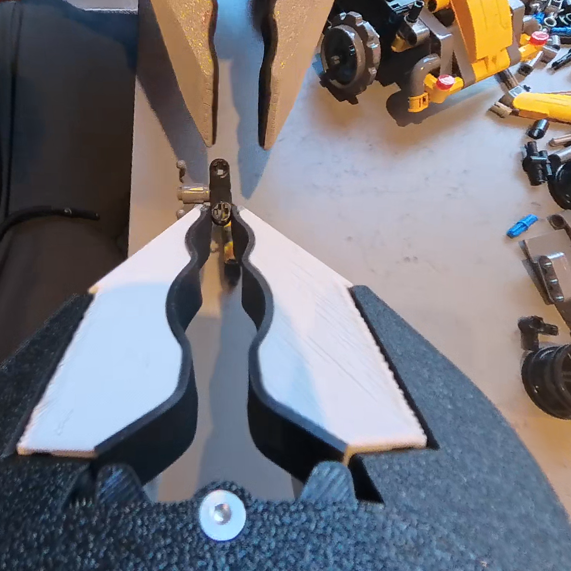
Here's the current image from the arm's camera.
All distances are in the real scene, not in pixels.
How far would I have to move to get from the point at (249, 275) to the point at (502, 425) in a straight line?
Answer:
Around 0.058 m, point to point.
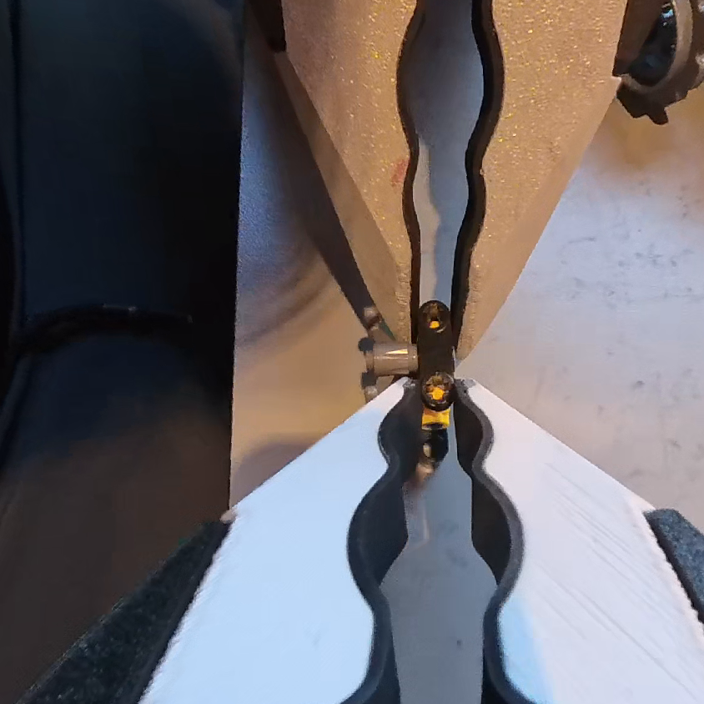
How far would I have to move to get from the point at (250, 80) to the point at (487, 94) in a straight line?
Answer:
Around 0.095 m, point to point.
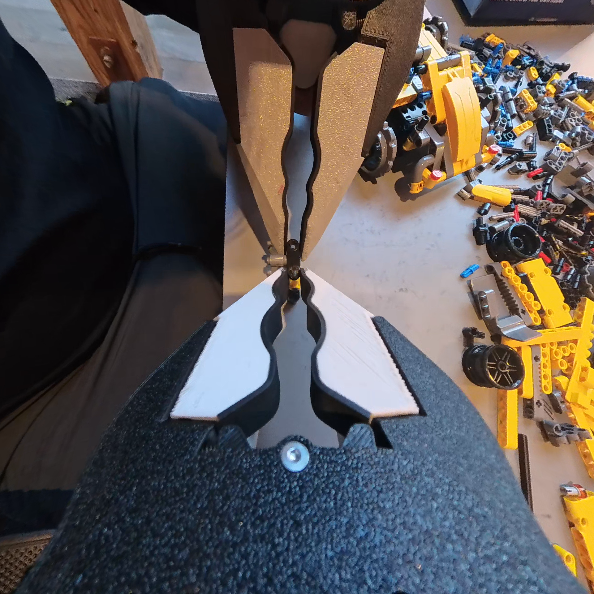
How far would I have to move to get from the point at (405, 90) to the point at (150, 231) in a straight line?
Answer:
Around 0.262 m, point to point.
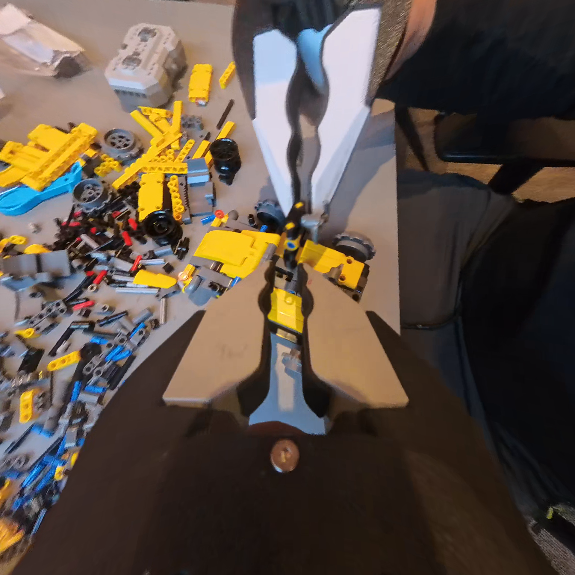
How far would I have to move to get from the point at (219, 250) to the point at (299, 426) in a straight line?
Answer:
Around 0.155 m, point to point.
